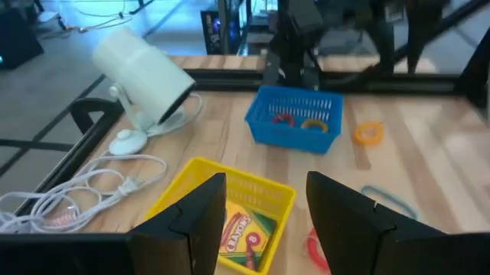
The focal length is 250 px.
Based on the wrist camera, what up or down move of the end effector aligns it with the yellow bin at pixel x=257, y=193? down by 12.4 centimetres
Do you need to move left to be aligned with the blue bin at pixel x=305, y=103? nope
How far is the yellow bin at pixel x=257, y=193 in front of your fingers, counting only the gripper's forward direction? 18.9 centimetres
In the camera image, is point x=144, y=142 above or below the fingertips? above
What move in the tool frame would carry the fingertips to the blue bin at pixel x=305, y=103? right by 10.1 centimetres, then down by 4.1 centimetres, then forward by 37.6 centimetres
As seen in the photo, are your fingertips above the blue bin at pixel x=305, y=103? nope
